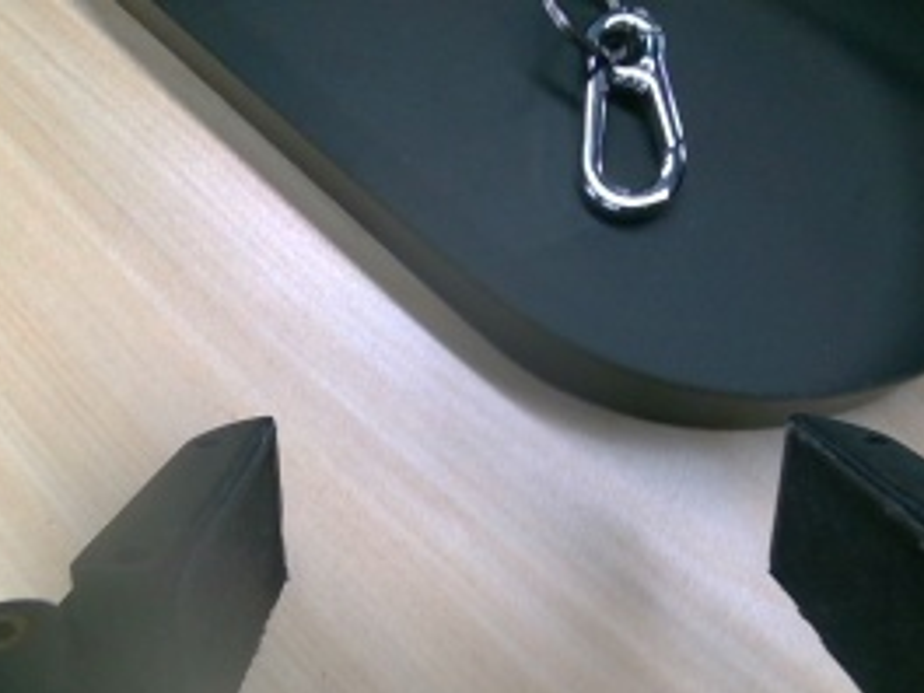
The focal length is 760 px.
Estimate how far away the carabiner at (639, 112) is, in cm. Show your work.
True size ≈ 2.0 cm
Edge pixels: (586, 112), (677, 112)
Size in pixels = 677 − 586 = 91 px
Distance from the camera = focal length × true size ÷ size in pixels = 760 × 2.0 ÷ 91 = 16.7 cm
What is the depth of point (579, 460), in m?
0.16
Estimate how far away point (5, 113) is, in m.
0.19
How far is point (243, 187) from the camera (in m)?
0.18
